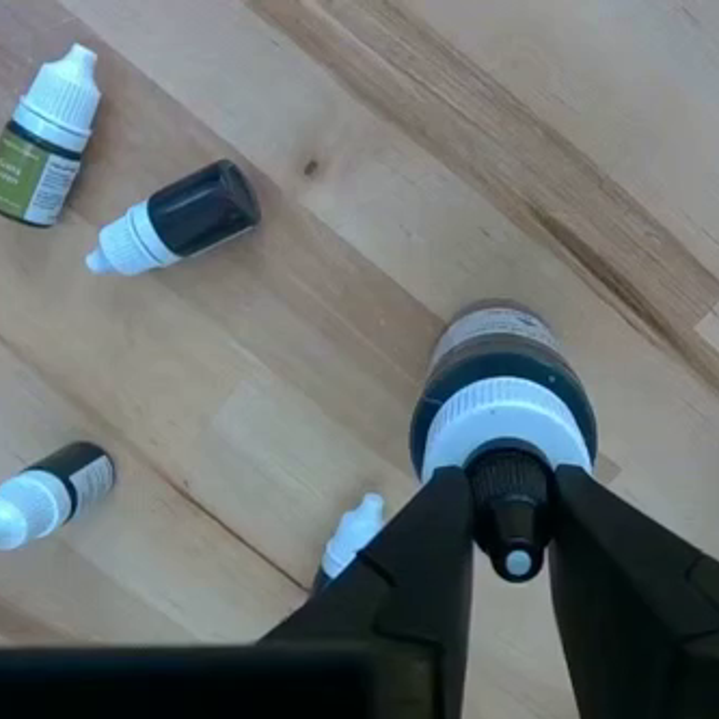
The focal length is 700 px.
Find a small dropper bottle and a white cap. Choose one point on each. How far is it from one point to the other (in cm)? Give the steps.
Small dropper bottle: pixel (197, 212), depth ≈ 18.0 cm
White cap: pixel (55, 111), depth ≈ 17.7 cm
Offset across the image ≈ 4.4 cm
Depth offset = 18.0 - 17.7 = 0.3 cm
Straight-line distance = √(offset across the image² + depth offset²) = √(4.4² + 0.3²) = 4.4 cm
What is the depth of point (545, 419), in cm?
11.0
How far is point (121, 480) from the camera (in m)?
0.218
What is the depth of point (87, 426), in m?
0.214
